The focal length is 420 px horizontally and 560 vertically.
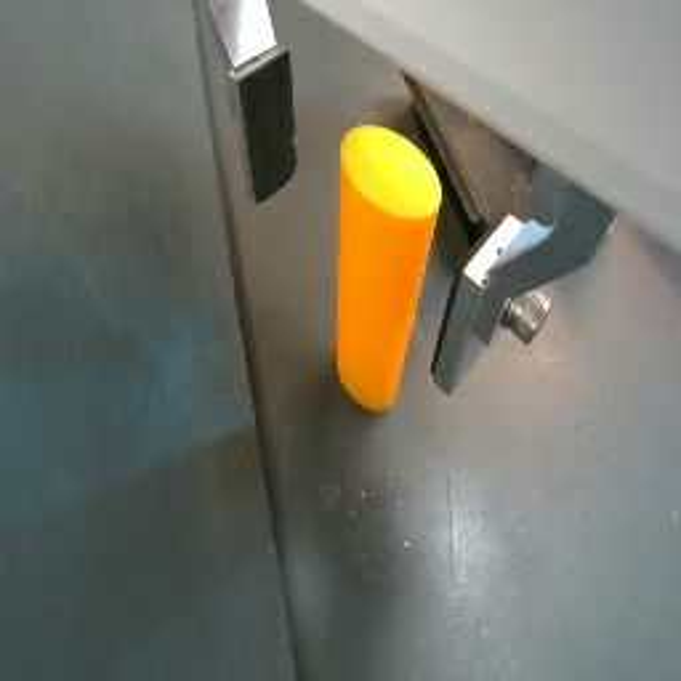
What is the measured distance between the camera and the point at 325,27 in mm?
326

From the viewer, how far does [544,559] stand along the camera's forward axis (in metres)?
0.17

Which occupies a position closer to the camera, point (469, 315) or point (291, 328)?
point (469, 315)

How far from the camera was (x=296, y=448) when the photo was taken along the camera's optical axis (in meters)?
0.20

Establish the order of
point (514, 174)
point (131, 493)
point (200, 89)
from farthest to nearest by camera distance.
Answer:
point (200, 89)
point (514, 174)
point (131, 493)

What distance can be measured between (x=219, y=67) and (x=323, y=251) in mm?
154

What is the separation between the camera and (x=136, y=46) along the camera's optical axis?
24.4 centimetres

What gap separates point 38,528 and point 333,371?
0.425 ft

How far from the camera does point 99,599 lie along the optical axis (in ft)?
0.38

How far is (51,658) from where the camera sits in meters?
0.10

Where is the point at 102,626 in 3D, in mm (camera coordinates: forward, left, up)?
(114, 64, -60)

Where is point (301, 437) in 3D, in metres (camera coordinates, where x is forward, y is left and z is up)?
(0.197, 0.015, -0.035)

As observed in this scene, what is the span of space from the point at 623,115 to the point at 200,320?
166 mm

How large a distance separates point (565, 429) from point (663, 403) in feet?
0.17

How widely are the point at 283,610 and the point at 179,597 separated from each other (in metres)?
0.04

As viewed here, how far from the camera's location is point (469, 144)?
265mm

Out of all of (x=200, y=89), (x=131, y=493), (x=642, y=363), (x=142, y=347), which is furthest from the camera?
(x=200, y=89)

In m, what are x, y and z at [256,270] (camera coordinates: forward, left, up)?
(0.235, 0.043, 0.030)

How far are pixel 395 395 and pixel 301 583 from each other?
0.246 feet

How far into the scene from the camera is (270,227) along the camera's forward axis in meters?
0.25

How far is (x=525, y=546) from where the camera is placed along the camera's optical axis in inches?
6.99

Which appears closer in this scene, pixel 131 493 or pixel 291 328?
pixel 131 493

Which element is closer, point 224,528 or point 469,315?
point 469,315
